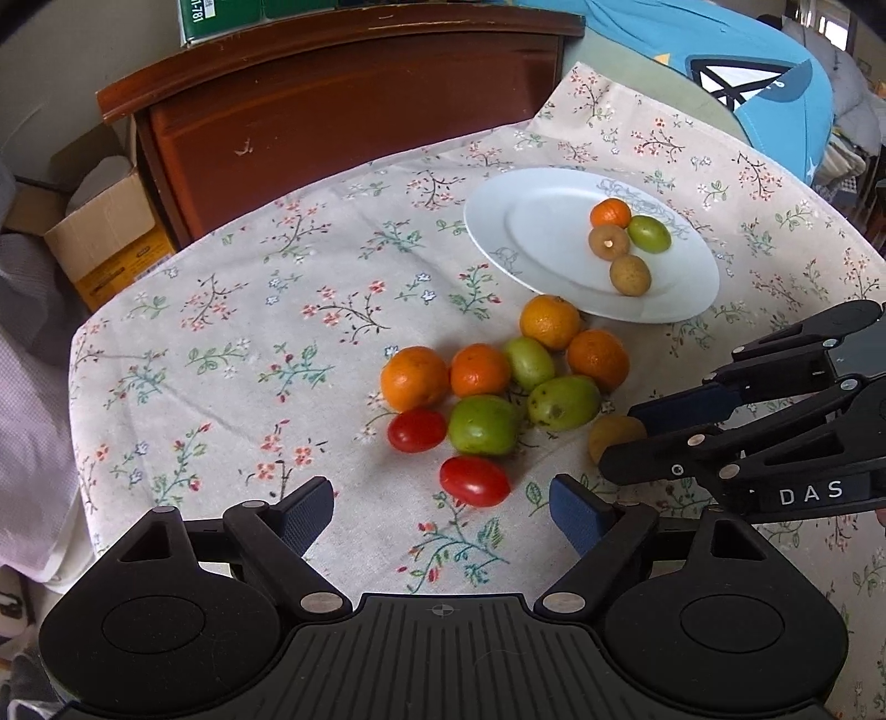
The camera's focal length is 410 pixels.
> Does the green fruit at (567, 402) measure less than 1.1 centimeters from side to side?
No
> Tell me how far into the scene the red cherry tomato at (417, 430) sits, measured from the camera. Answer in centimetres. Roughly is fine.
18
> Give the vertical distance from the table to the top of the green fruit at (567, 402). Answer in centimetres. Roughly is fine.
2
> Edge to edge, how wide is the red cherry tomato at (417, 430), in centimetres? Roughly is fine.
2
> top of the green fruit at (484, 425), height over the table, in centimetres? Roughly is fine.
2
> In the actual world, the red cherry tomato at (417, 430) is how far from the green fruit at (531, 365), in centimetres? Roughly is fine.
7
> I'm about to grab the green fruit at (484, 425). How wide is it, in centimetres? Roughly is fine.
3
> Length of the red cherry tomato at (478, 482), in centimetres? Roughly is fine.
3
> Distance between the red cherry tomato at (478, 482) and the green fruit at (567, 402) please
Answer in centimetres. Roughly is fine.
6
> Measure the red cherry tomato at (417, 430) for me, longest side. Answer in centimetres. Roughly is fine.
3
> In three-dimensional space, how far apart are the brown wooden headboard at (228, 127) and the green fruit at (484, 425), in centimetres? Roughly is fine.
28
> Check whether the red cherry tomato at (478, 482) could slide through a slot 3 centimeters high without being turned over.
Yes
